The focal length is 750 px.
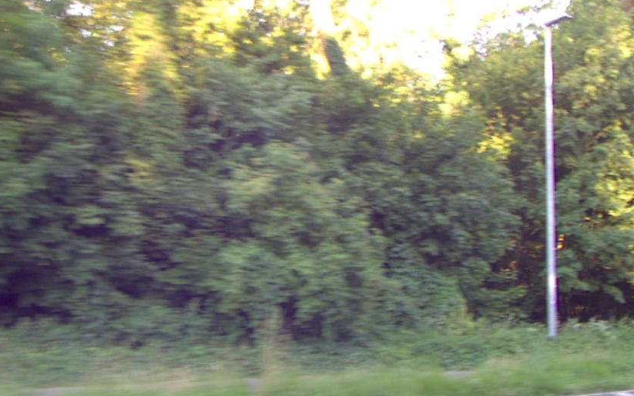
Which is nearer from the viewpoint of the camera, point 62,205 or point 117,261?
point 62,205

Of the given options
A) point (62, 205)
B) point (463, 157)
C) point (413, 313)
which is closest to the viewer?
point (62, 205)

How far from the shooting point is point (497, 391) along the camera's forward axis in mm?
12376

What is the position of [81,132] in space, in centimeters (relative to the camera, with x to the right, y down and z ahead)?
(-434, -118, 1348)

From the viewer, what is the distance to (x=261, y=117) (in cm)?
1718

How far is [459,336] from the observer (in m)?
18.1

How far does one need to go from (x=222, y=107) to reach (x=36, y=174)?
18.5ft

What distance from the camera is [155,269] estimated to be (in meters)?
14.4

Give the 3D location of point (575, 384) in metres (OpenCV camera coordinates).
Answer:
(4.35, 3.10, 13.51)

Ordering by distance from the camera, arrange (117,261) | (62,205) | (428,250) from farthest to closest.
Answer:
(428,250) > (117,261) > (62,205)

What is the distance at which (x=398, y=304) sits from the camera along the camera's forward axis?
62.7 feet

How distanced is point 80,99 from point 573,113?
21.0m

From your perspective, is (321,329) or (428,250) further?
(428,250)

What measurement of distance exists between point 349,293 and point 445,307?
4.75m

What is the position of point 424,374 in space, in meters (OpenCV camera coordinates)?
(1.66, 2.66, 12.00)

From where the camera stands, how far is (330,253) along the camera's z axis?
15.3 metres

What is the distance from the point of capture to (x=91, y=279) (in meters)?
13.6

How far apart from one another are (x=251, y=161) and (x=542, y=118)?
1283 cm

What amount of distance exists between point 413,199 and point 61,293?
11.1 m

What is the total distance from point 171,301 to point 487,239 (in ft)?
35.6

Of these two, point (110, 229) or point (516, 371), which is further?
point (110, 229)

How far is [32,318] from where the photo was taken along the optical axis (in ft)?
45.0

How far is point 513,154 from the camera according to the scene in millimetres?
27549
